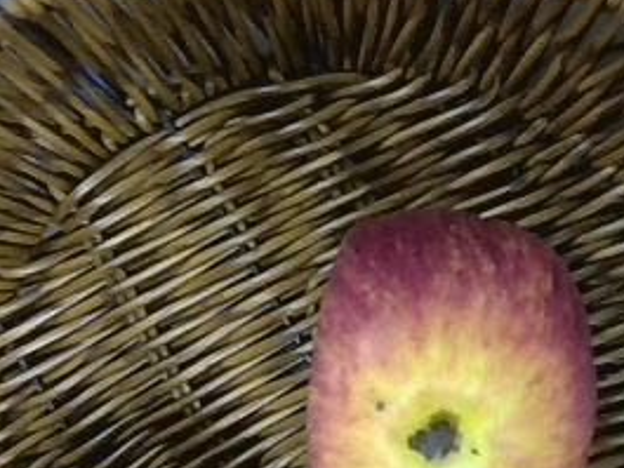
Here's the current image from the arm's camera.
Input: checking depth order, the point at (394,431) or the basket at (50,252) nearer the camera?
Output: The point at (394,431).
Input: How far from the camera would you say the point at (295,95) is?
Output: Roughly 9.0 inches.
Input: What's the distance from my viewpoint to the point at (97,408)?
Output: Roughly 9.8 inches.
Input: How far back from the lens is the point at (144,297)?
Output: Roughly 9.5 inches.
